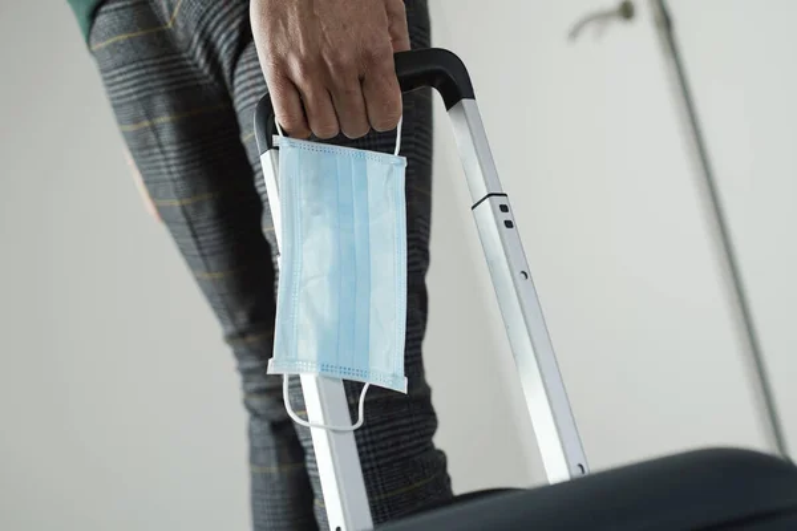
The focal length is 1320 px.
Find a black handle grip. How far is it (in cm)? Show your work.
Pixel: (409, 80)
Endpoints: (255, 122), (462, 67)
Size in the image = sqrt((462 - 255)^2 + (122 - 67)^2) = 214 px
True size: about 16.3 cm
Distance from the camera = focal length * true size / size in the image = 1320 * 16.3 / 214 = 100.5 cm
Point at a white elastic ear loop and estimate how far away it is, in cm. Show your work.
Pixel: (322, 425)
Endpoints: (286, 405), (364, 417)
Size in the image = sqrt((364 - 286)^2 + (417 - 405)^2) = 79 px
True size: about 5.7 cm
Distance from the camera = focal length * true size / size in the image = 1320 * 5.7 / 79 = 95.2 cm
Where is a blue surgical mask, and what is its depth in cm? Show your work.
Pixel: (340, 266)
Endpoints: (338, 146), (343, 428)
Size in the image = sqrt((343 - 338)^2 + (428 - 146)^2) = 282 px
True size: about 21.4 cm
Distance from the camera = focal length * true size / size in the image = 1320 * 21.4 / 282 = 100.2 cm
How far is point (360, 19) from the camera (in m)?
0.982
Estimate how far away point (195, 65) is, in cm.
111.7
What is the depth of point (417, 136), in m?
1.062
